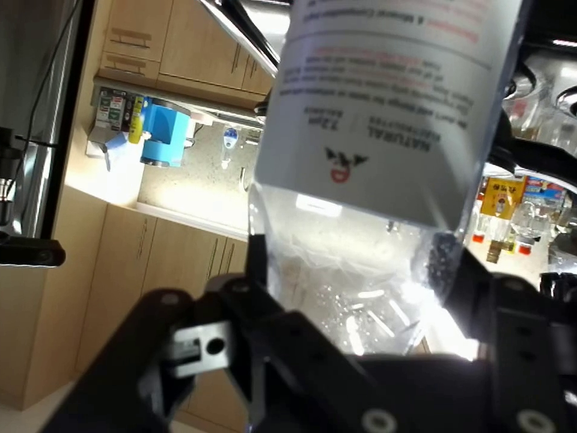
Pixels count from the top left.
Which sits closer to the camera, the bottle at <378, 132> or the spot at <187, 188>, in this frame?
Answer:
The bottle at <378, 132>.
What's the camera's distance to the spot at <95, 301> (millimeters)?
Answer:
~2481 mm.
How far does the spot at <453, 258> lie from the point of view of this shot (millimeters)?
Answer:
~147 mm.
